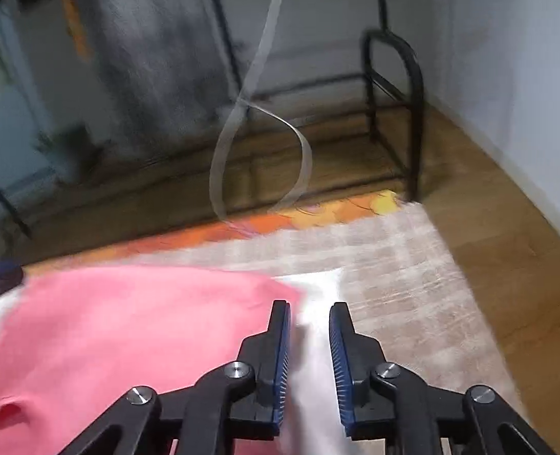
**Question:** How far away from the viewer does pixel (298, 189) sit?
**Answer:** 32.9 inches

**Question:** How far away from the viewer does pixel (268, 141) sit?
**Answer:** 40.2 inches

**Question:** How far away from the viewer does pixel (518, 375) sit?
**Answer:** 15.0 inches

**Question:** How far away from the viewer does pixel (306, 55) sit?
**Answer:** 39.4 inches

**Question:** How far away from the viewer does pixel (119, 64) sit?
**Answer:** 13.6 inches

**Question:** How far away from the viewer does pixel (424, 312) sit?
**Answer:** 7.8 inches

